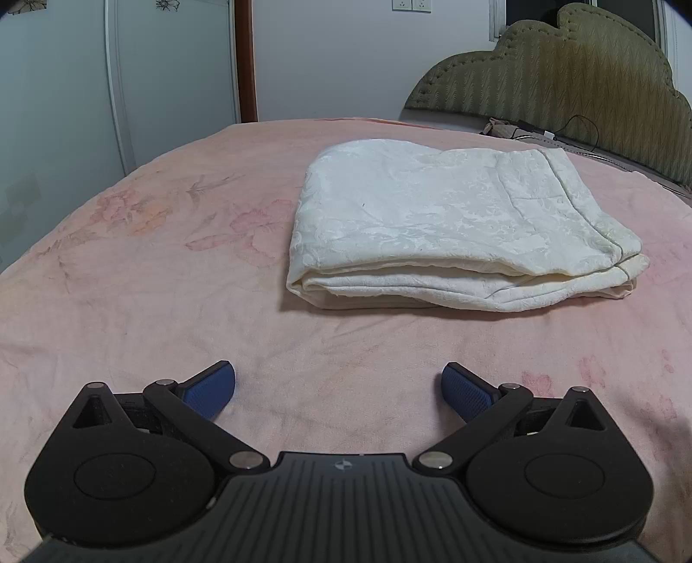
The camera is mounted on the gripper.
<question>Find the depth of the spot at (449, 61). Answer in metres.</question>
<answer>1.129 metres</answer>
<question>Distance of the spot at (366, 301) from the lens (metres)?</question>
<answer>0.191 metres</answer>
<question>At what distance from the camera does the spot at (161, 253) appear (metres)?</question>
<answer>0.247 metres</answer>
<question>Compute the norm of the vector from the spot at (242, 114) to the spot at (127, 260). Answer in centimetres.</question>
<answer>156.8 centimetres</answer>
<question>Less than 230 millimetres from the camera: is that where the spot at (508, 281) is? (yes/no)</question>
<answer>yes</answer>
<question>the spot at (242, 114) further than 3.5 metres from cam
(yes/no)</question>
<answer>no</answer>
